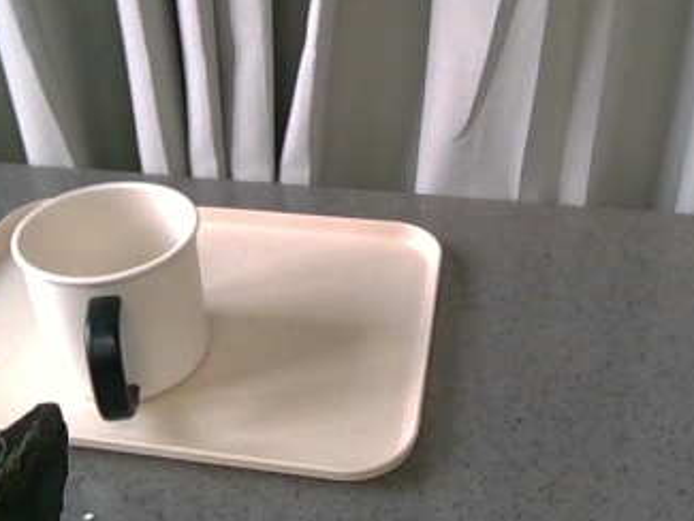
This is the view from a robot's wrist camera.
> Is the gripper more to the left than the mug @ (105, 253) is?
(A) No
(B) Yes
A
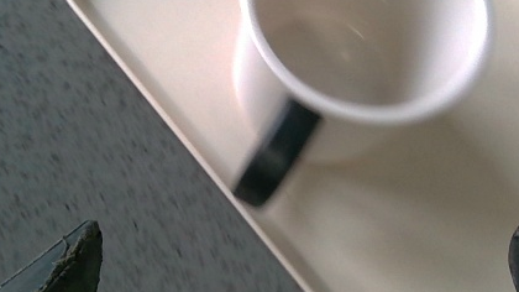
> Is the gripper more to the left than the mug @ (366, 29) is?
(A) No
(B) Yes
B
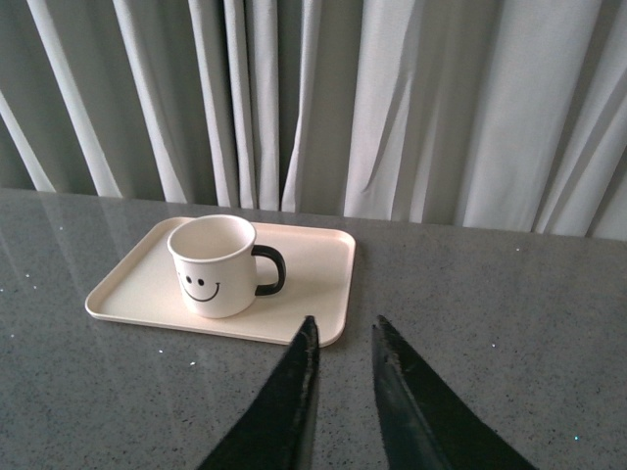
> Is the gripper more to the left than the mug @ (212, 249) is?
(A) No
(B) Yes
A
